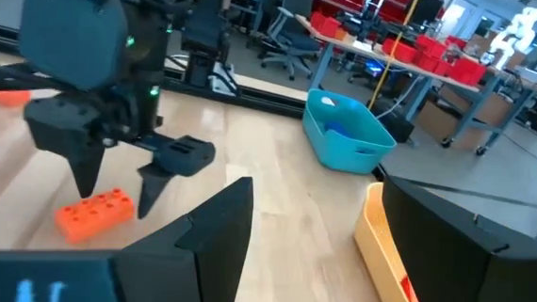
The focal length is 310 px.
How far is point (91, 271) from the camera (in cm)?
3.5
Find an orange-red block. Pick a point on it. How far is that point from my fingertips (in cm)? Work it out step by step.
Where the fingertips would meet: at (318, 187), depth ≈ 10.9 cm
Orange-red block: at (85, 218), depth ≈ 29.1 cm
Forward = object depth − fingertip depth = 29.1 − 10.9 = 18.2 cm
Right of the fingertips ≈ -20.7 cm
Down from the fingertips ≈ 6.2 cm
Distance = √(forward² + right² + down²) = √(18.2² + (-20.7)² + 6.2²) = 28.3 cm
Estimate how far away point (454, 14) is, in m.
4.311
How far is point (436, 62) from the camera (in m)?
2.572
